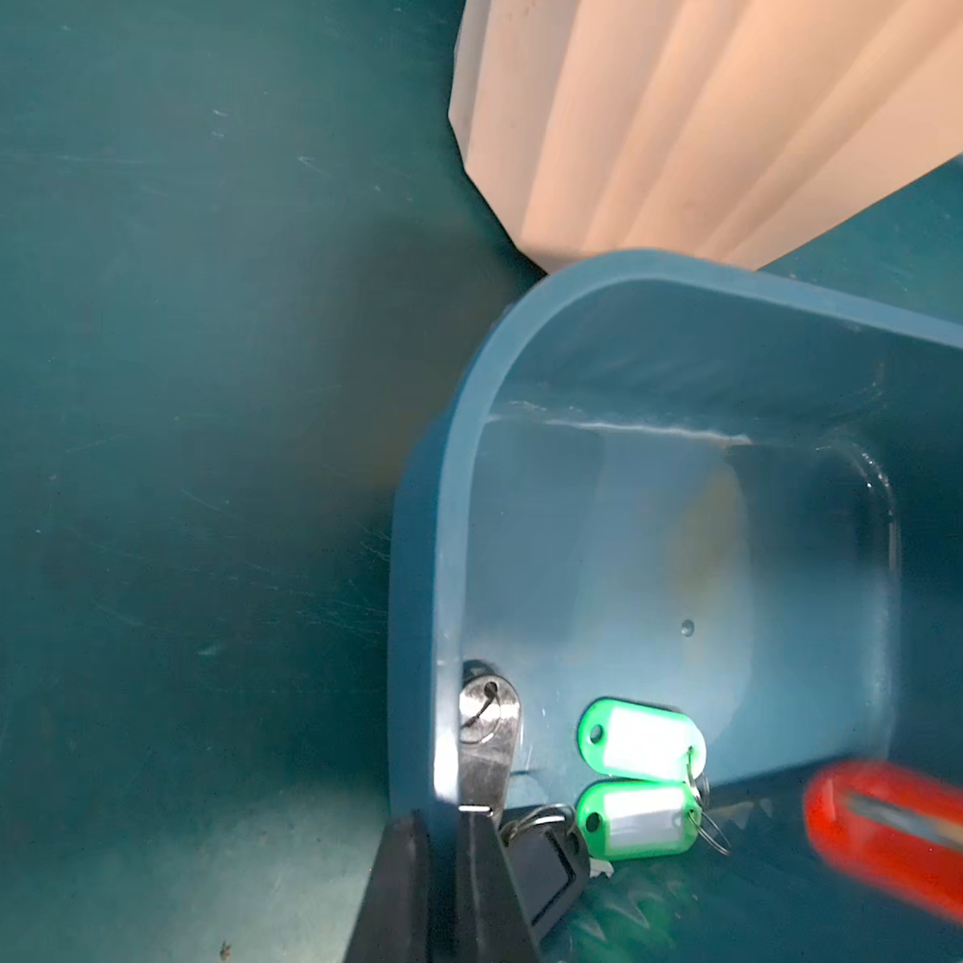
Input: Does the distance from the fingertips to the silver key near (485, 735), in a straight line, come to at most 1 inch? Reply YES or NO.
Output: NO
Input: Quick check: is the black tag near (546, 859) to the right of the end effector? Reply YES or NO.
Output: YES
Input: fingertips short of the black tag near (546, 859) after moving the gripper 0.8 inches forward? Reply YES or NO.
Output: YES
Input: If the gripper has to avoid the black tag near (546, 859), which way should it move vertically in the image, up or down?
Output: up
